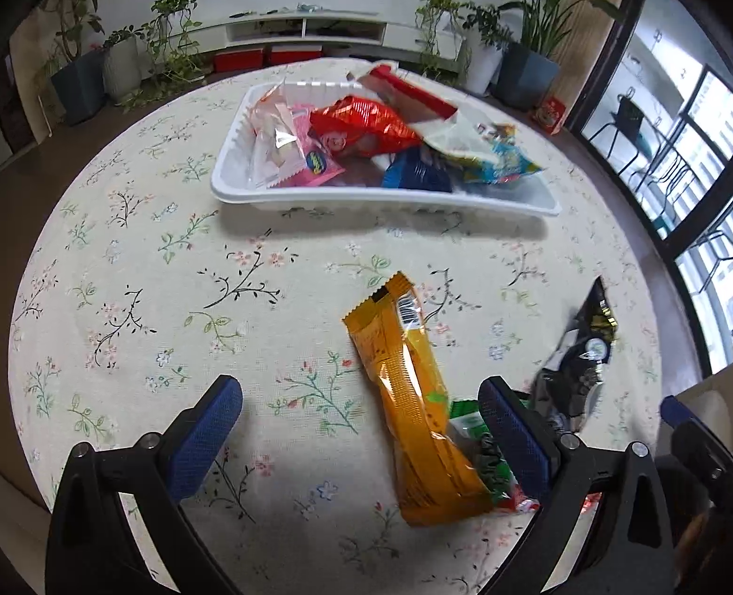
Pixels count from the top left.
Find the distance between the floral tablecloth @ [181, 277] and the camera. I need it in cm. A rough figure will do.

14

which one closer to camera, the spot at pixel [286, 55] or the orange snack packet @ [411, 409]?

orange snack packet @ [411, 409]

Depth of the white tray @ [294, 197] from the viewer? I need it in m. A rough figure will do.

0.15

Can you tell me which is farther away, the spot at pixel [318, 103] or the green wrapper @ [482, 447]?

spot at pixel [318, 103]

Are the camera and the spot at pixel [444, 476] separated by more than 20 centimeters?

No

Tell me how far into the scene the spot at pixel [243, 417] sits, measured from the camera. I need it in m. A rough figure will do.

0.12

